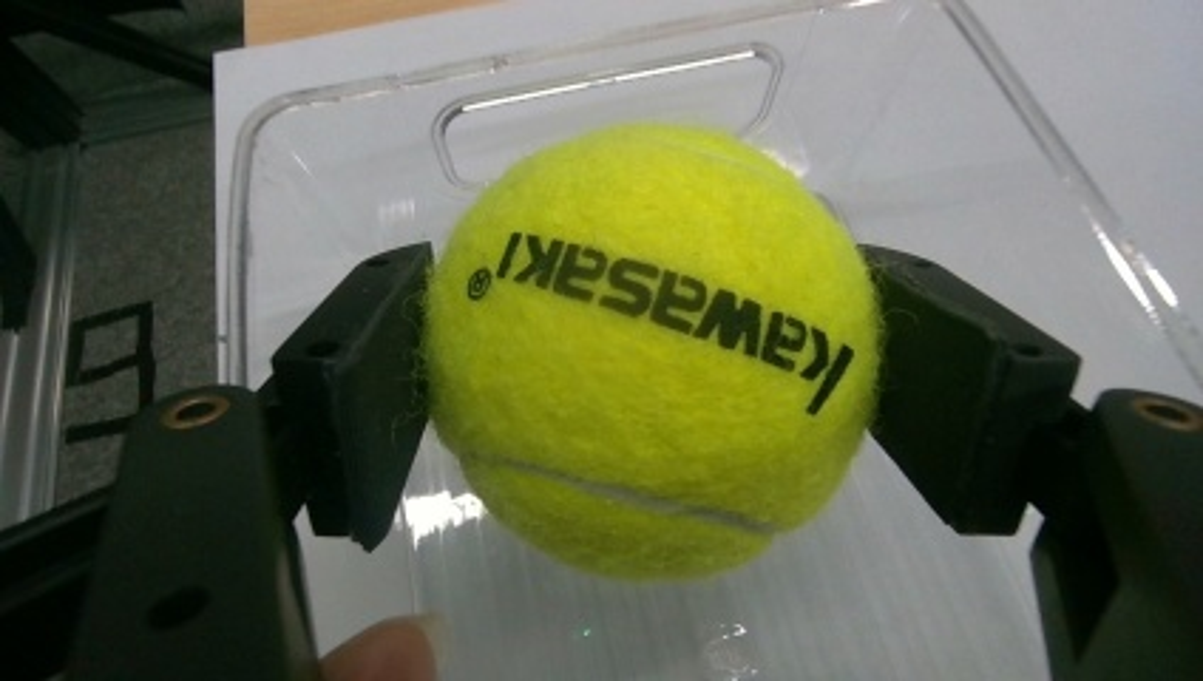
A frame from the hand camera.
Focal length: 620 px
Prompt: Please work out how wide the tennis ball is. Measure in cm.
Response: 6.7 cm

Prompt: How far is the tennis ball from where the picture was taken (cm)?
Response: 7.6 cm

